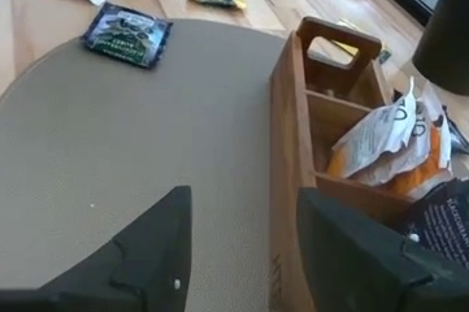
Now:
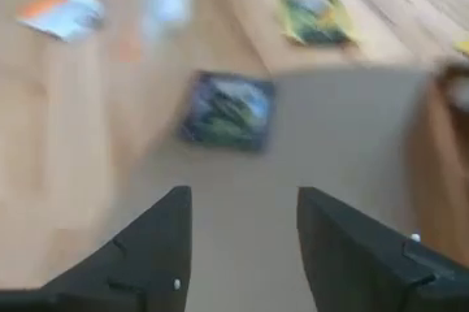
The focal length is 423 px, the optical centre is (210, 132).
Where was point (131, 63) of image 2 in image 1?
out of view
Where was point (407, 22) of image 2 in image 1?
[284, 7]
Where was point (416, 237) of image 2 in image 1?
[268, 144]
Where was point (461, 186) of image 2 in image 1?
[303, 96]
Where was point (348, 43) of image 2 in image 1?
[236, 9]
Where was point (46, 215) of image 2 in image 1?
out of view
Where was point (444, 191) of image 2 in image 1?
[291, 100]
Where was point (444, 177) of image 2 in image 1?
[293, 90]
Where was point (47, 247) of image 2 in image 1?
out of view
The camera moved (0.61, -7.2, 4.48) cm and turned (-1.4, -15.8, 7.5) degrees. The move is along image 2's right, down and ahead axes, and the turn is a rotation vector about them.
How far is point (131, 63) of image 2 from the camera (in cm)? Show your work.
Match in image 1: out of view, so can't triangulate
Estimated depth ≈ 37.3 cm
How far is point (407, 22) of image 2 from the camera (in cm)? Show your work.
Match in image 1: (284, 7)
Lens distortion: small
Without the rotation = (284, 7) rotated by (1.4, 15.8, -7.5) degrees = (394, -33)
Parallax in y = -33 − 22 = -55 px
Pixels from centre = -33 − 132 = -165 px
Depth = (focal length × move down − pixels from centre × move ahead) ÷ parallax = (423 × (-7.2) − (-165) × 4.48) ÷ (-55) = (-3045.6 − (-739.2)) ÷ (-55) = -2306.4 ÷ (-55) = 41.9 cm
